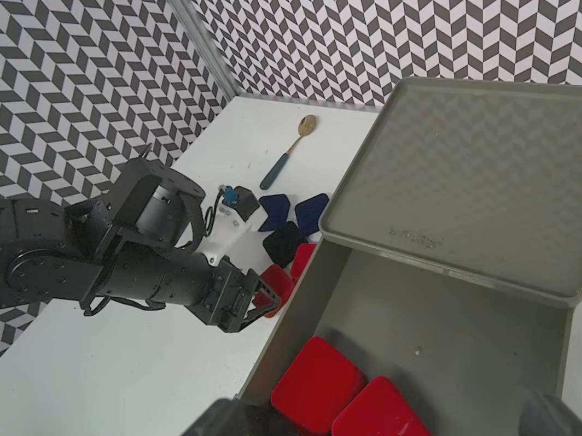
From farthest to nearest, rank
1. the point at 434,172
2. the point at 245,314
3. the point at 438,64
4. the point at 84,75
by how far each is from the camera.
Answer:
1. the point at 84,75
2. the point at 438,64
3. the point at 245,314
4. the point at 434,172

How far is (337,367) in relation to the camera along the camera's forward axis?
0.279 m

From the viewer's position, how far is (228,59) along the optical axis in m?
0.824

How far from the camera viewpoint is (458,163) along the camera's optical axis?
284 millimetres

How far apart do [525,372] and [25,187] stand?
2.475ft

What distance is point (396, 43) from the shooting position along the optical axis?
0.550m

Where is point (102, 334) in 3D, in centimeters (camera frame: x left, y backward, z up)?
(27.3, -62.1, -16.1)

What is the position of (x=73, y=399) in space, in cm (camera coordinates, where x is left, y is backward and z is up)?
(28.5, -57.3, -22.7)

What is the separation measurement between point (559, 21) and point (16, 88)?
78.7 centimetres

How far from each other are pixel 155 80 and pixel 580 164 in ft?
2.522

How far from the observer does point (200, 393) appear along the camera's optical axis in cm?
50.0

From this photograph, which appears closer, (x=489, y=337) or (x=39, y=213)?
(x=489, y=337)

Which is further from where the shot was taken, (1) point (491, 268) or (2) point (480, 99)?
(2) point (480, 99)

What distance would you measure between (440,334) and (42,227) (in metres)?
0.328

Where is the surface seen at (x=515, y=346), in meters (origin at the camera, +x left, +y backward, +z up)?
(-0.162, -0.244, -0.087)

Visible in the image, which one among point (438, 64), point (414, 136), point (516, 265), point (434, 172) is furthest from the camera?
point (438, 64)

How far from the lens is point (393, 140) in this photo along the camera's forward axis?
1.068ft

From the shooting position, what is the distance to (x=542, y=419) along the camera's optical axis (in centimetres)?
7.3

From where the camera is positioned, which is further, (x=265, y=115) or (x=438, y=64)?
(x=265, y=115)

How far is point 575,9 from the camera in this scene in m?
0.369

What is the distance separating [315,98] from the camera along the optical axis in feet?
2.491

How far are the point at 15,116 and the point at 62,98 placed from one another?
70mm

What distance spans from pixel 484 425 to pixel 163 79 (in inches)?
31.24
